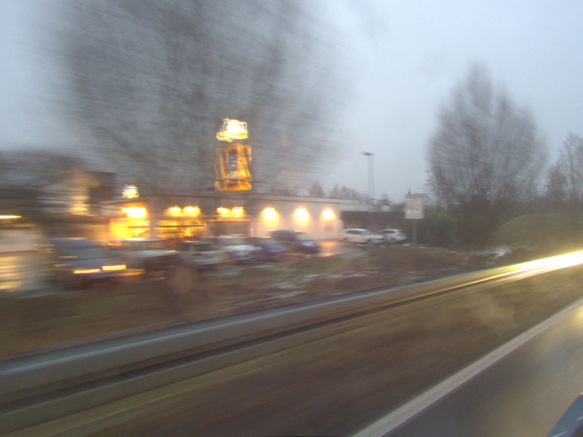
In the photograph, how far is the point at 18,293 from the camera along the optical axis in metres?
13.4

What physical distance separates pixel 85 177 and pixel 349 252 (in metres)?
24.0

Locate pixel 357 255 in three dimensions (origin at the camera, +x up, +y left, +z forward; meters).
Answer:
(-2.71, -5.08, 27.42)

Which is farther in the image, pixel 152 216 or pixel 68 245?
pixel 68 245

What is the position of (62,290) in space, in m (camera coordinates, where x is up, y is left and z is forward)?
(-2.57, 8.49, 13.75)

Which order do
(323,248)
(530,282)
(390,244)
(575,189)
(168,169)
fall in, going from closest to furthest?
1. (168,169)
2. (530,282)
3. (575,189)
4. (323,248)
5. (390,244)

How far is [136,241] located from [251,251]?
13.8 metres

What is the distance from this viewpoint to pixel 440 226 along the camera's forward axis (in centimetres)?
3873

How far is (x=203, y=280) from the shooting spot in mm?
16816

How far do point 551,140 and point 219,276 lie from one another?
1457cm

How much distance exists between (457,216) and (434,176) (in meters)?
1.69

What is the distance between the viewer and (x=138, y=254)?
552cm

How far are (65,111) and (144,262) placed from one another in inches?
88.8

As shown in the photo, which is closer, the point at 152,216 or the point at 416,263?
the point at 152,216

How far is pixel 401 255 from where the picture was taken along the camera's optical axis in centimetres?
2527

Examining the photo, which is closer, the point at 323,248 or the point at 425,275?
the point at 425,275

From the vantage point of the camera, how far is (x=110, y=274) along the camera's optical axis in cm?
1461

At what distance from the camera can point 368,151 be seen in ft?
98.0

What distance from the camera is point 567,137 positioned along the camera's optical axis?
20.9 meters

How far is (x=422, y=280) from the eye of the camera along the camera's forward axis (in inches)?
685

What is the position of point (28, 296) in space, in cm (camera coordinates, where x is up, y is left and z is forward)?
(-257, 901, 1272)

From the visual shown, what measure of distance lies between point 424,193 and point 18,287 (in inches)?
1285

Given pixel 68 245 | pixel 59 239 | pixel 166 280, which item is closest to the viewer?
pixel 68 245
